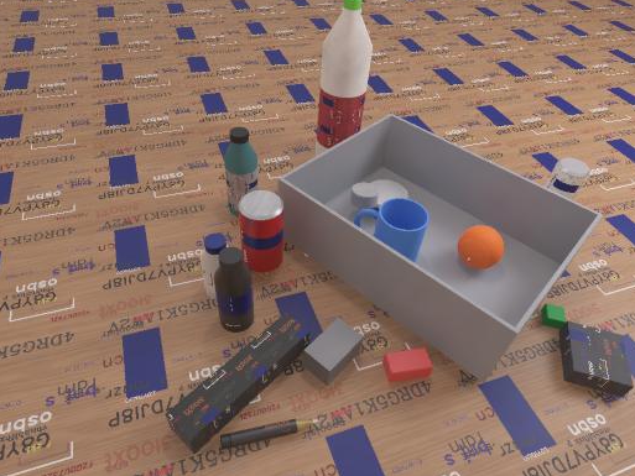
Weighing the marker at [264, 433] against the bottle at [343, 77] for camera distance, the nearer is the marker.
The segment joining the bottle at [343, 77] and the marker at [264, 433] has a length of 59.4 cm.
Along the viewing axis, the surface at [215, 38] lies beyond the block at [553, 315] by 68.8 cm.
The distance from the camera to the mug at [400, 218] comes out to 75.8 cm.
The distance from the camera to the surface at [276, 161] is 94.2 cm.
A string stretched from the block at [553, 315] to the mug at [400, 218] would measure 27.3 cm.
